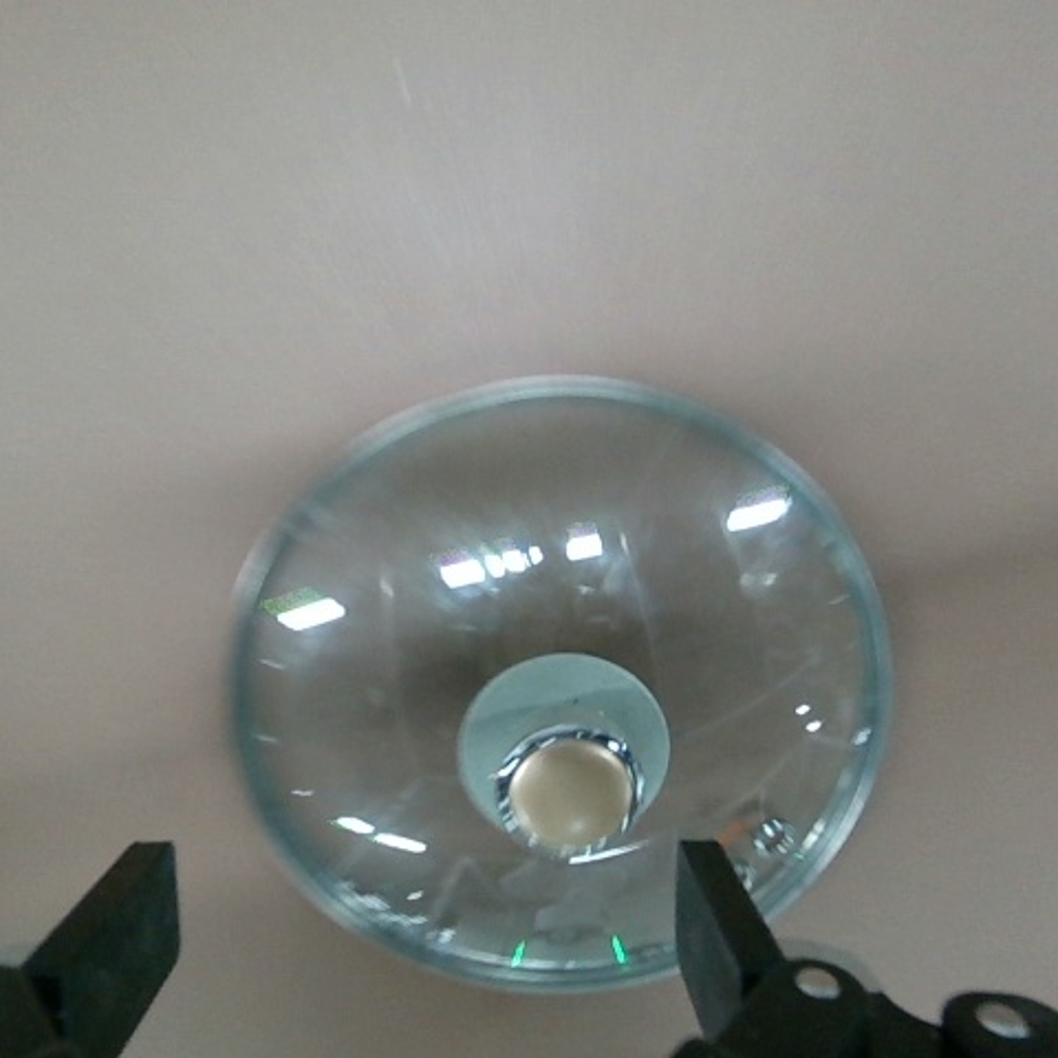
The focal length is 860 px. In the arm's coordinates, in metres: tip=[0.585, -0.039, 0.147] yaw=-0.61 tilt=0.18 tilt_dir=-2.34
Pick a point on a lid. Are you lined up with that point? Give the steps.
Lid: at (433, 662)
Going straight down, the gripper lands at: (465, 604)
Error right in the picture ≈ -0.013 m
Error up in the picture ≈ -0.022 m
Picture right, in the arm's axes = (cos(yaw), sin(yaw)) = (cos(-0.61), sin(-0.61)) = (0.820, -0.573)
Picture up, in the arm's axes = (-sin(yaw), cos(yaw)) = (0.573, 0.820)
Move = error right × picture right + error up × picture up = -0.013 × (0.820, -0.573) + (-0.022) × (0.573, 0.820) = (-0.023, -0.011) m
New position = tip + move = (0.585, -0.039) + (-0.023, -0.011) = (0.562, -0.050) m
Distance to move = √((-0.023)² + (-0.011)²) = 0.025 m
Lined up (within 0.02 m)? 0.025 ≥ 0.02, so no
